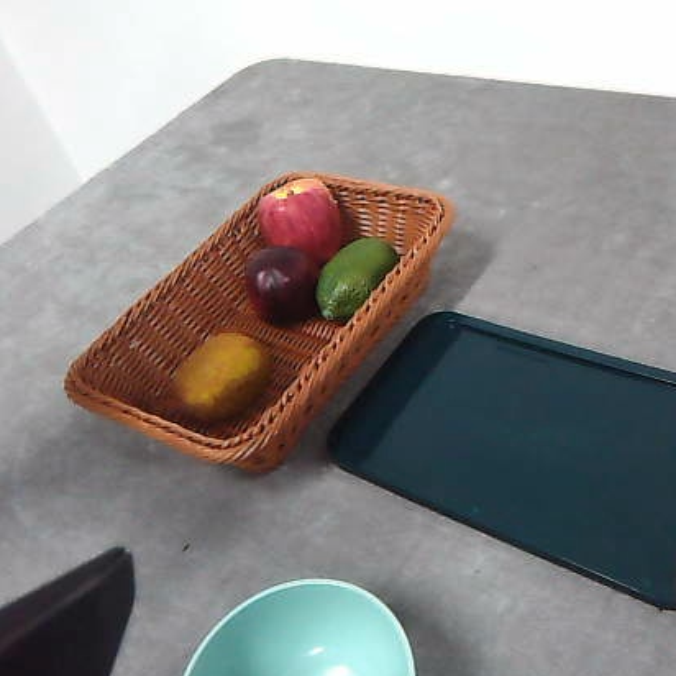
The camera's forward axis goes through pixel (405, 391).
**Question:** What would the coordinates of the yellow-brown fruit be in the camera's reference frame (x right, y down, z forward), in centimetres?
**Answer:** (-13.0, -1.1, 52.5)

